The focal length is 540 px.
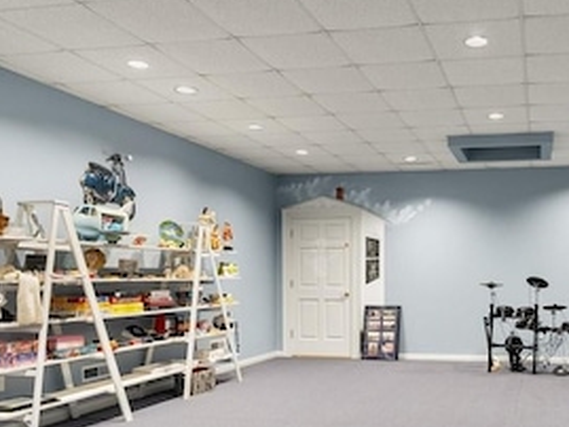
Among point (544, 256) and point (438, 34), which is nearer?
point (438, 34)

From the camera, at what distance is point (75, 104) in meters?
5.64

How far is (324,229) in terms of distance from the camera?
27.7 feet

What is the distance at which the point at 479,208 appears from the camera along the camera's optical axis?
24.8 feet

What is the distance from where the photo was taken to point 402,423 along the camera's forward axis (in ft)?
13.8

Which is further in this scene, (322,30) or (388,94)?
(388,94)

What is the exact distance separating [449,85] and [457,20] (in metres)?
1.15

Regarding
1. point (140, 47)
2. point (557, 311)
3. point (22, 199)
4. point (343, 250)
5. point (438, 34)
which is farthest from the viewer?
point (343, 250)

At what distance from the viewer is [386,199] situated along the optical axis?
8172 mm

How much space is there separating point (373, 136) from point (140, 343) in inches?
125

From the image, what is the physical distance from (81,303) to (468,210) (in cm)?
511

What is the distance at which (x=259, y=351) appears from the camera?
26.4ft

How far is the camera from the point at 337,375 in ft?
21.8

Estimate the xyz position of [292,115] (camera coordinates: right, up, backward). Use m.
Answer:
(0.17, 0.93, -5.57)

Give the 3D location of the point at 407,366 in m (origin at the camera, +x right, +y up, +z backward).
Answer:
(1.69, -2.10, -7.06)

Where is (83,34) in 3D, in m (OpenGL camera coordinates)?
(-1.18, 1.11, -4.19)

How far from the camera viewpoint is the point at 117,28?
402 centimetres

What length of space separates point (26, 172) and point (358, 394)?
137 inches

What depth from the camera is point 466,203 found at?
7657 millimetres

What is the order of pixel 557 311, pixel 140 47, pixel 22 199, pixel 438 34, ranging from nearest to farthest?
pixel 438 34, pixel 140 47, pixel 22 199, pixel 557 311

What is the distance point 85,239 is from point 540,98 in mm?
3995

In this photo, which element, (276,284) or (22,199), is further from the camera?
(276,284)

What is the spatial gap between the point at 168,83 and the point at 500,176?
4.71 m
